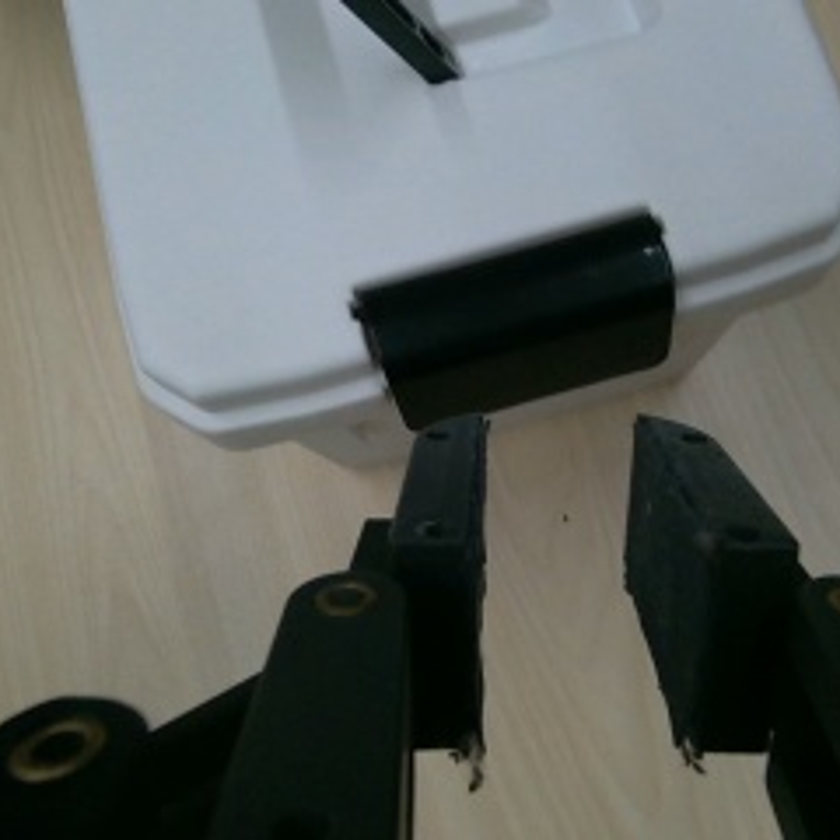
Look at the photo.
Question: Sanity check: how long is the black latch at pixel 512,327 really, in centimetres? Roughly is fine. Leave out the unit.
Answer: 7

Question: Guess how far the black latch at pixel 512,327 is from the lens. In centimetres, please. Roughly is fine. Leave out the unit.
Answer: 17

